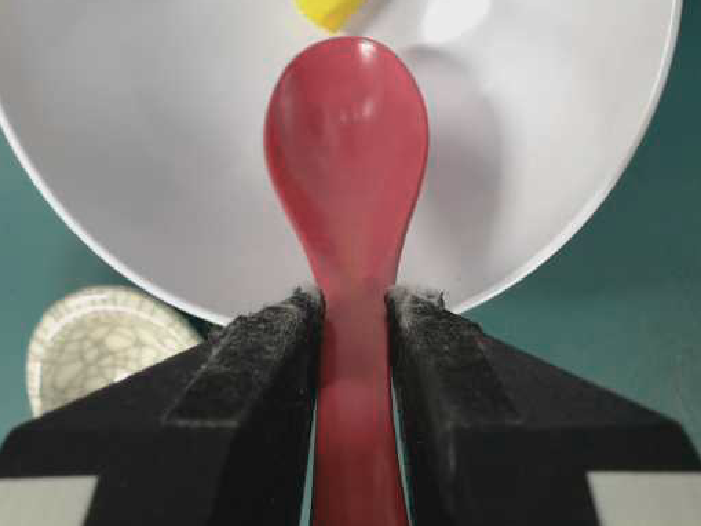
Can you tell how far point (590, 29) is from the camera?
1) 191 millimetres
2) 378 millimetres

1

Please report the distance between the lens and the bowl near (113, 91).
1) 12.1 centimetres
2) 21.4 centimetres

2

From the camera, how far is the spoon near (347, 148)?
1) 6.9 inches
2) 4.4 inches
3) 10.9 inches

1

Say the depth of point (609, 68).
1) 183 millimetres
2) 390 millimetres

1

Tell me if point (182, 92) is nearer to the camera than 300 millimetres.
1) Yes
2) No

1

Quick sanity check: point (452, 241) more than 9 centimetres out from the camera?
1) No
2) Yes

2

